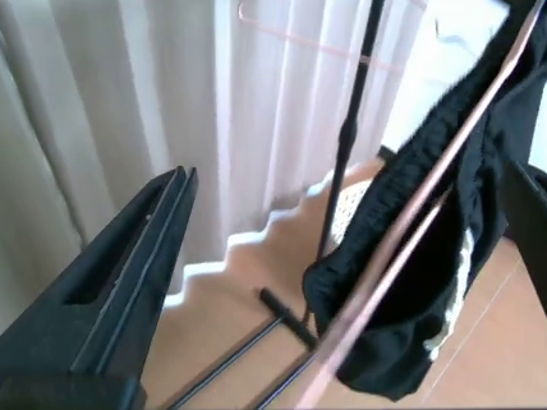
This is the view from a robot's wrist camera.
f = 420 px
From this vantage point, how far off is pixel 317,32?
Around 104.3 cm

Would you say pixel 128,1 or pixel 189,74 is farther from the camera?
Pixel 189,74

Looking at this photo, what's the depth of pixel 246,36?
Around 92.7 cm

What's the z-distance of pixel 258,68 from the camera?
Around 101.1 cm

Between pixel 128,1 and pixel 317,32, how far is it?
Around 48.5 cm

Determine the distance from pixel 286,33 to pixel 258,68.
Around 10.6 cm

